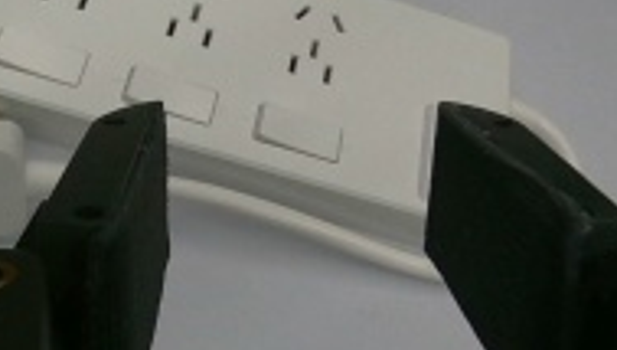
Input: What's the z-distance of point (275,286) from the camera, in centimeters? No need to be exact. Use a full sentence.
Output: From the lens, point (275,286) is about 24cm away.
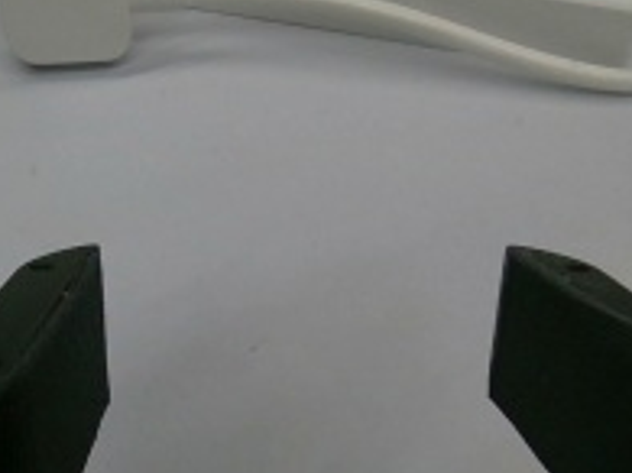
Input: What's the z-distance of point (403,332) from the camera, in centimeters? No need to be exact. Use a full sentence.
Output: From the lens, point (403,332) is about 17cm away.
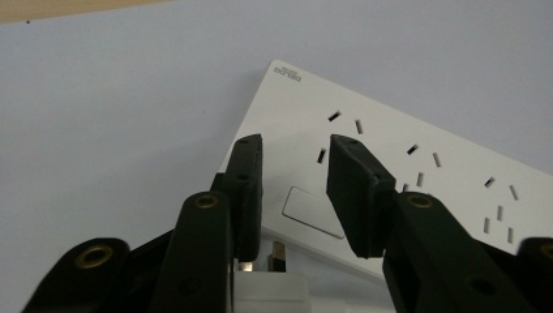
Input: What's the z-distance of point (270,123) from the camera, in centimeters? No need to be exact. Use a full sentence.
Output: From the lens, point (270,123) is about 14cm away.
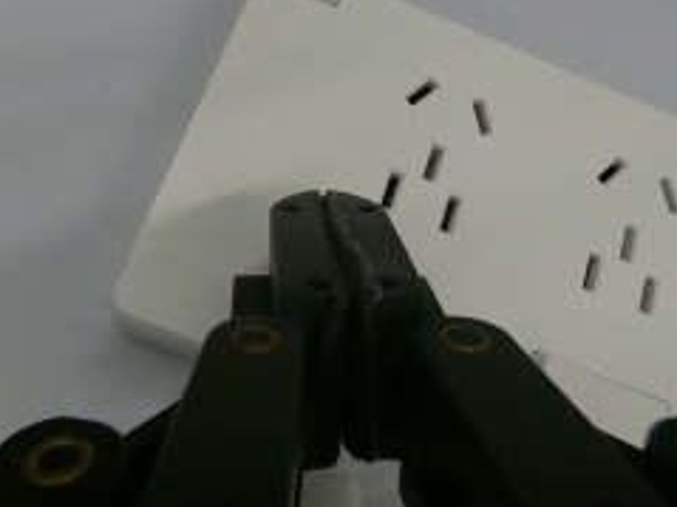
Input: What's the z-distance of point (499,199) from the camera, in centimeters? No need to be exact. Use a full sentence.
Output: From the lens, point (499,199) is about 13cm away.
